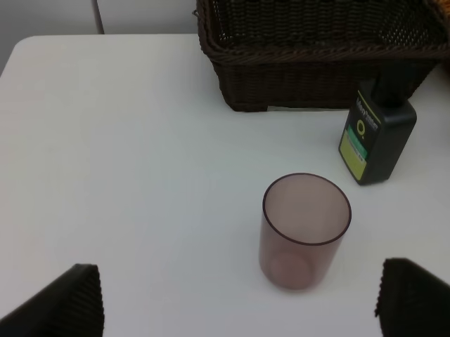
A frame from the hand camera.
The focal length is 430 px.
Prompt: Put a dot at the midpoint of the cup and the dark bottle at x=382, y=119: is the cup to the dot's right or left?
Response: Left

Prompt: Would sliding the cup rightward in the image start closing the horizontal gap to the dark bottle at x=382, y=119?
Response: Yes

